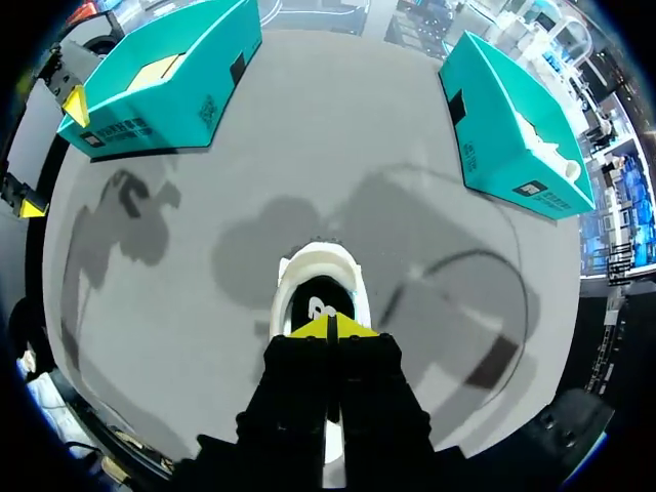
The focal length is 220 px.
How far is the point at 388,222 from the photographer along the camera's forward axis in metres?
0.273

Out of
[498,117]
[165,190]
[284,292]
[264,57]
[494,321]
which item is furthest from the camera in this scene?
[264,57]

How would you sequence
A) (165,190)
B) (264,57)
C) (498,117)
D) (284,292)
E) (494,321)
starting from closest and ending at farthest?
(284,292) < (498,117) < (165,190) < (494,321) < (264,57)

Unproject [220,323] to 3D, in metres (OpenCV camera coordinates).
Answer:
(-0.138, 0.108, 0.228)

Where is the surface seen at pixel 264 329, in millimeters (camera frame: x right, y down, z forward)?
(-81, 112, 235)

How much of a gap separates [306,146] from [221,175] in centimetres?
12.3

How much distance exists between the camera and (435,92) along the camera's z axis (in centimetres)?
32.9

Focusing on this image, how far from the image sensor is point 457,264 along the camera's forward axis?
27.7 centimetres

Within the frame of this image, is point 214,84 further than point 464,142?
No

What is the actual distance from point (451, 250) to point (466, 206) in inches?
3.15

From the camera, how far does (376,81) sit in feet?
1.029

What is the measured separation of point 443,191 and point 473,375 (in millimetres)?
314

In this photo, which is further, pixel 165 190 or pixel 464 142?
pixel 464 142

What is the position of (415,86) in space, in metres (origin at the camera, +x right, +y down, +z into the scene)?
(0.159, -0.288, 0.324)

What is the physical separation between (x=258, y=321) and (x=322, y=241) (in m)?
0.124

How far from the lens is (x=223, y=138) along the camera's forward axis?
26.6cm

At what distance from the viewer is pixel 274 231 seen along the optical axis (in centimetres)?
25.5

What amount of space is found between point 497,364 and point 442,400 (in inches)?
5.24

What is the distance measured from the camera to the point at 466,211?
0.292m

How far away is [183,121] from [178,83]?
63 mm

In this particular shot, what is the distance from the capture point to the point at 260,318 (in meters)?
0.236

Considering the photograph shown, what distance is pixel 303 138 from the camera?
279mm

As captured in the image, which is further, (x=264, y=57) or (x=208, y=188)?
(x=264, y=57)
